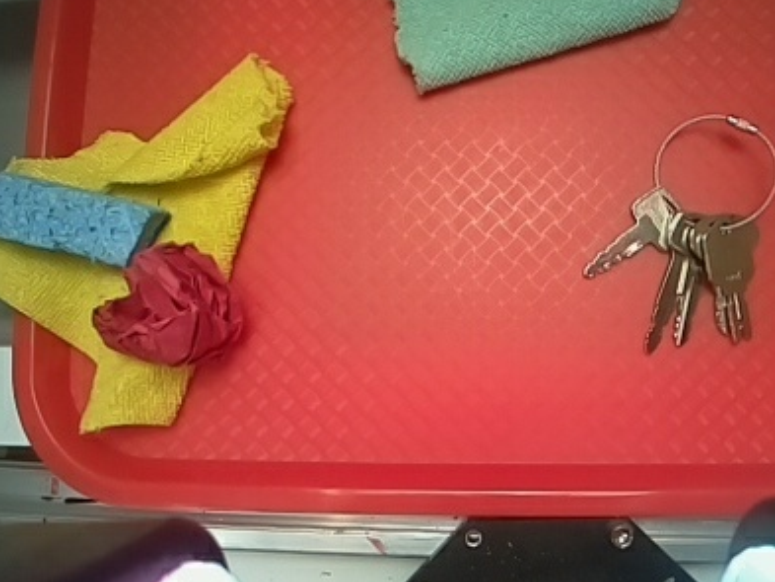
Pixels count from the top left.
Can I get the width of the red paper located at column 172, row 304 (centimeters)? About 4.4 cm
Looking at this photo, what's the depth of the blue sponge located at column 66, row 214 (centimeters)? About 25.4 cm
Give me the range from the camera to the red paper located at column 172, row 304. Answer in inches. About 9.4 in
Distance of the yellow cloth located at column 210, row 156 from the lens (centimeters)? About 26.0 cm
